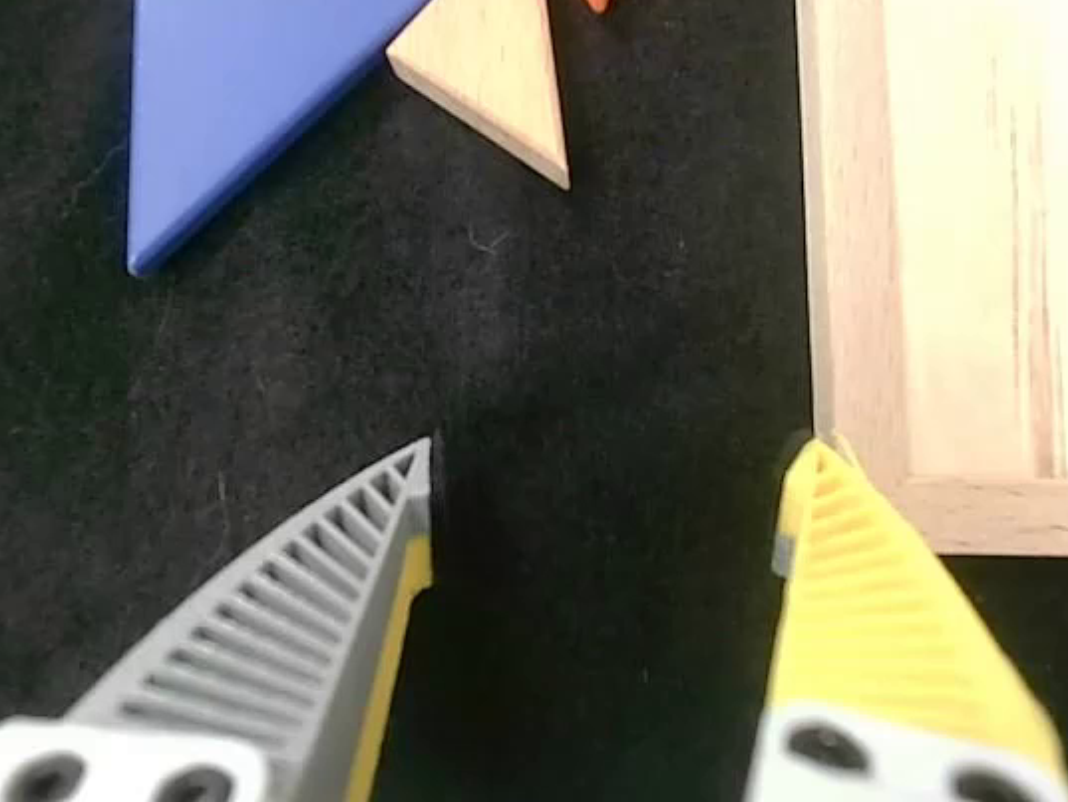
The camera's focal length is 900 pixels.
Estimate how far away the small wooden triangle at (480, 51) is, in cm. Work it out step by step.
True span: about 2.5 cm
Endpoints: (389, 63), (551, 43)
Span in the image = sqrt((551 - 389)^2 + (63 - 43)^2) = 163 px
Depth = focal length * true span / span in the image = 900 * 2.5 / 163 = 13.8 cm
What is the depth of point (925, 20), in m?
0.14
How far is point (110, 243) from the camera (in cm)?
13.7
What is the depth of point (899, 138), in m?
0.14
